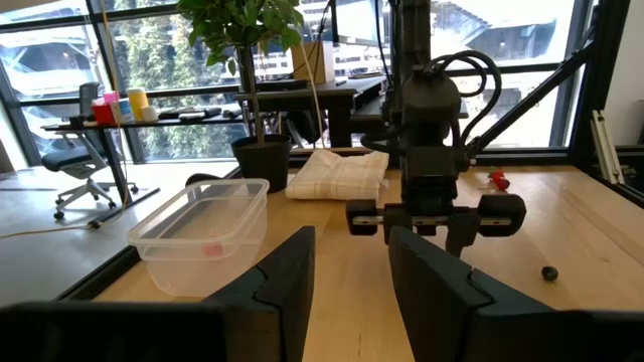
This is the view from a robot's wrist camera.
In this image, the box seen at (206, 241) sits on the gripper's left.
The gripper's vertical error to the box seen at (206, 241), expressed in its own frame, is 113 millimetres down.
